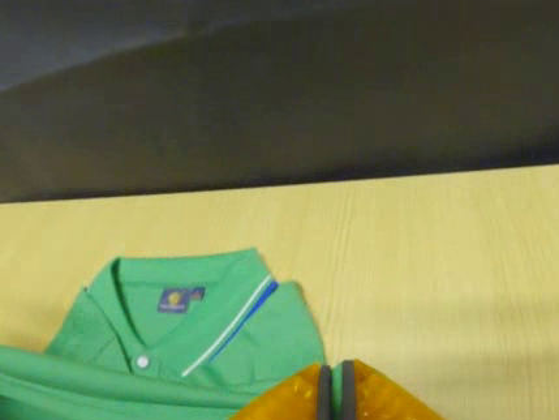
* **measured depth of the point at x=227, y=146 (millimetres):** 395
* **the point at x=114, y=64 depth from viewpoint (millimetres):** 342
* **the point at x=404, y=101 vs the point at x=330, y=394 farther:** point at x=404, y=101
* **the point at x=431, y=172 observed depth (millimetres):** 378
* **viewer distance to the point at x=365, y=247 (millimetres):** 323
